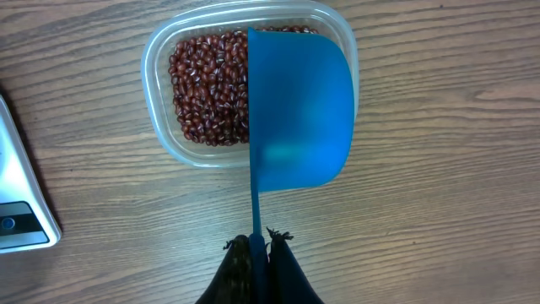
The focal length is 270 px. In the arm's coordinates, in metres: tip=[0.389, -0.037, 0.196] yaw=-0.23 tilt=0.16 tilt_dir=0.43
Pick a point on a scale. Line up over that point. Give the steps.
Scale: pixel (18, 202)
Where the gripper would land: (246, 134)
Gap right in the picture ≈ -0.225 m
Gap up in the picture ≈ -0.071 m
Picture right, in the arm's axes = (cos(yaw), sin(yaw)) = (cos(-0.23), sin(-0.23)) = (0.974, -0.228)
Picture up, in the arm's axes = (-sin(yaw), cos(yaw)) = (0.228, 0.974)
Move = gap right × picture right + gap up × picture up = -0.225 × (0.974, -0.228) + (-0.071) × (0.228, 0.974) = (-0.235, -0.018) m
Target = tip + move = (0.389, -0.037) + (-0.235, -0.018) = (0.154, -0.055) m
Length of the move = √((-0.235)² + (-0.018)²) = 0.236 m
Lined up before moving (within 0.02 m)? 0.236 ≥ 0.02, so no
